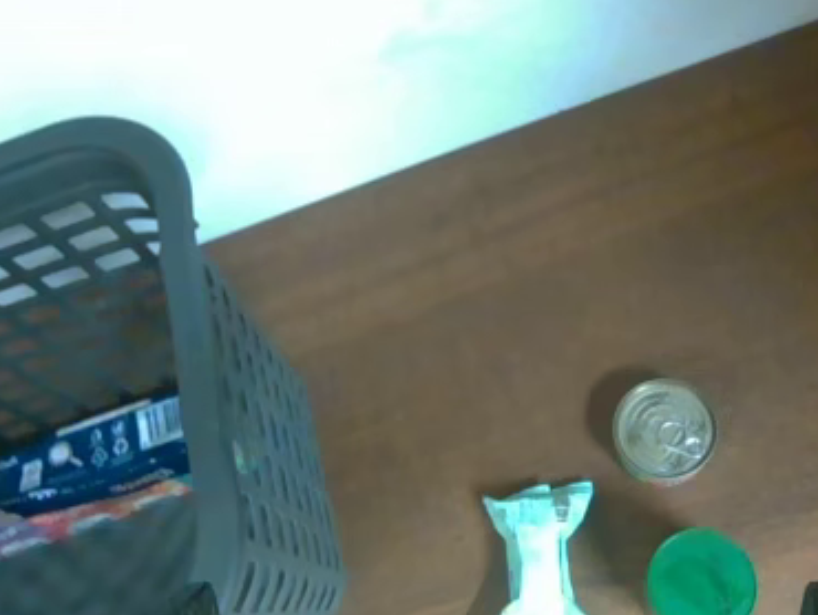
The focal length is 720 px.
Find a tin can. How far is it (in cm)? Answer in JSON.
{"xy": [664, 423], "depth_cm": 52.9}
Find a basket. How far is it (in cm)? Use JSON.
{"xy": [25, 304], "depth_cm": 46.4}
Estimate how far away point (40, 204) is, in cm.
40.4
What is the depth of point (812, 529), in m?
0.517
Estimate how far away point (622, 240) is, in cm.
62.7
